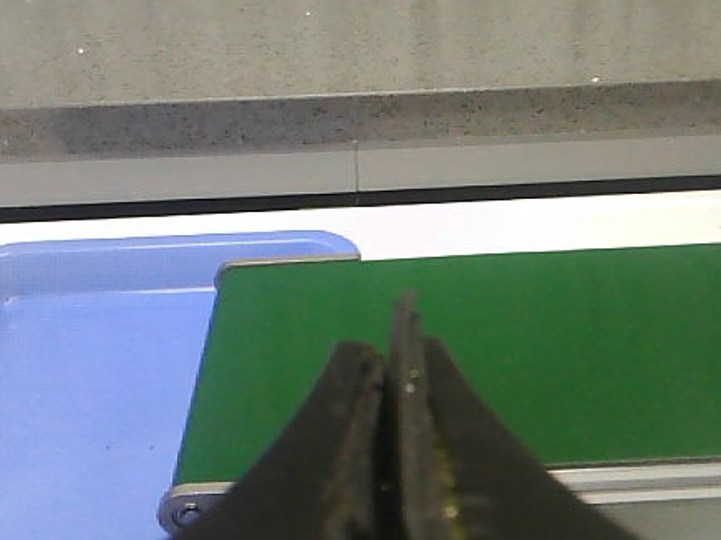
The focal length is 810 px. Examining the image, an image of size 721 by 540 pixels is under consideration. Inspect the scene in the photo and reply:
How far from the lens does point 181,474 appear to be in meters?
0.338

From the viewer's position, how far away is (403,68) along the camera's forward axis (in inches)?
23.97

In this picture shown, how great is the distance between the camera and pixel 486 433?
0.088 metres

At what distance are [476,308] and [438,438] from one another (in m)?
0.329

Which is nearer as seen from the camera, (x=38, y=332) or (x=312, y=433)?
(x=312, y=433)

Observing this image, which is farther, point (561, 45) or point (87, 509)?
point (561, 45)

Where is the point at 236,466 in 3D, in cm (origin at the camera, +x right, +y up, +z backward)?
(-5.0, -7.9, -33.9)

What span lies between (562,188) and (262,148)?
234 millimetres

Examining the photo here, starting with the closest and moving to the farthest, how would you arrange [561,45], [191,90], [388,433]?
[388,433], [191,90], [561,45]

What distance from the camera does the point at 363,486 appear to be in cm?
8.7

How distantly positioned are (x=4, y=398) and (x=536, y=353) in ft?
0.972

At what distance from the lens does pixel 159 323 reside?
20.34 inches

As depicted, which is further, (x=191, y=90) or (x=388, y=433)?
(x=191, y=90)

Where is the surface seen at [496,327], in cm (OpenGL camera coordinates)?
(6.7, -2.8, -40.0)

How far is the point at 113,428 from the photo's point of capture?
44.7 cm

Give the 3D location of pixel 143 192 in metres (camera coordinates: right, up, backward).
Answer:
(-0.165, 0.059, -0.623)

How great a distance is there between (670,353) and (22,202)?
48.0 cm

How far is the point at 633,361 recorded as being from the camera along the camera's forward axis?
375mm

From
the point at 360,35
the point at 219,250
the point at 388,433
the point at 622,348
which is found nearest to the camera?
the point at 388,433

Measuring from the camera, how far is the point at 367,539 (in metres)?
0.085

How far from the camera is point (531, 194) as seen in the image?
2.069 feet
